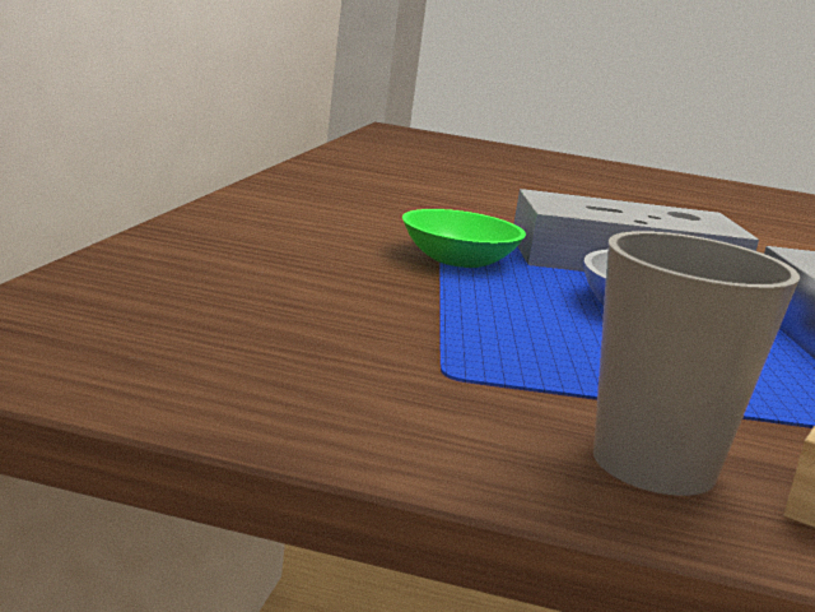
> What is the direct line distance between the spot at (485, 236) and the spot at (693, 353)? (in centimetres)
About 33 cm.
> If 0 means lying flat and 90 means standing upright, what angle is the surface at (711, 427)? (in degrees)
About 83 deg.
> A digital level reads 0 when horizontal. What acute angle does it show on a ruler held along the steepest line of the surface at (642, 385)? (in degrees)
About 83 deg.
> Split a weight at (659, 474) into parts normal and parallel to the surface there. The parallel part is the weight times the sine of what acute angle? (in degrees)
About 83 deg.
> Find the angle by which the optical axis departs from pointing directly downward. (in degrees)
About 72 deg.
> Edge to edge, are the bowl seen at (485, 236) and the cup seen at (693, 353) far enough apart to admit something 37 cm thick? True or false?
False.
